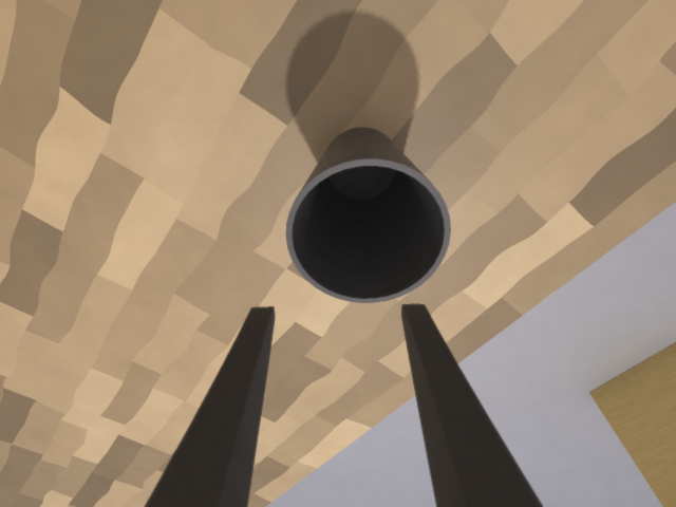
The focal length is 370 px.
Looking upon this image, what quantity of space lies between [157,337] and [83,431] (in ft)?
0.688

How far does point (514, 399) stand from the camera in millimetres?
1366

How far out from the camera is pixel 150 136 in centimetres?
26.5

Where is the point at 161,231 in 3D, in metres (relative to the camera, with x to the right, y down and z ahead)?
(-0.145, -0.018, 0.305)

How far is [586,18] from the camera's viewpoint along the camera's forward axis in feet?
0.725

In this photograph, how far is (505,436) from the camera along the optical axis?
148.7 cm

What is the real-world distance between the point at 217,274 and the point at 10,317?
8.60 inches

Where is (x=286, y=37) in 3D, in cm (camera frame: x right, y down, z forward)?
(-3.2, -13.4, 23.0)

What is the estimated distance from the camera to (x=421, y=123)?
0.255 m

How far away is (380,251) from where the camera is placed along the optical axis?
22.8 cm

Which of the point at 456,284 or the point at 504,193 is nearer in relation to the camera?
the point at 504,193

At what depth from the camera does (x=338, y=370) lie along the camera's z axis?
38.8 cm

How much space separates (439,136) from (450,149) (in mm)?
12

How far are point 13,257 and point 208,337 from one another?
0.588ft

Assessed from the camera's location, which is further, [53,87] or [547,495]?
[547,495]

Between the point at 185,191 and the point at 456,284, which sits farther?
the point at 456,284

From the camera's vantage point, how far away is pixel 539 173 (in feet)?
0.892

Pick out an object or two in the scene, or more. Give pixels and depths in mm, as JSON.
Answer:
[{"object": "cup", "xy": [367, 221], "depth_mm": 258}]
